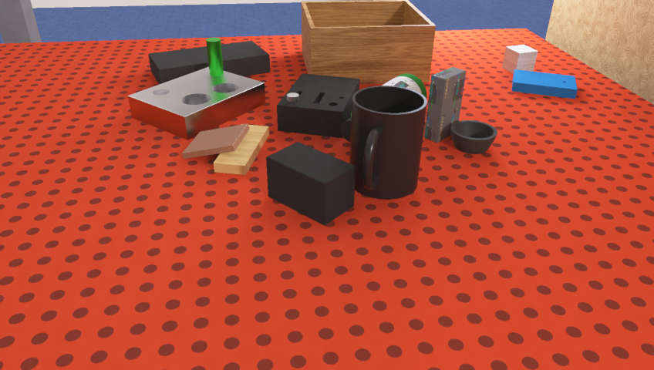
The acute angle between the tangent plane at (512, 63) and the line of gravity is 0°.
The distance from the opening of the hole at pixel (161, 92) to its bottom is 4 millimeters.
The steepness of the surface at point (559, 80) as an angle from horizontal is 0°.
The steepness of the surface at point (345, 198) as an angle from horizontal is 90°.
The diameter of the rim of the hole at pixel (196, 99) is 41 millimeters.
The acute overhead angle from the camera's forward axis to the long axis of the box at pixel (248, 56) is 63°.
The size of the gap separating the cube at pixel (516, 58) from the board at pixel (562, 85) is 19 millimeters.
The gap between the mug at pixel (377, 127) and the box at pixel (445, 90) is 88 millimeters.
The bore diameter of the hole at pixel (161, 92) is 24 millimeters.
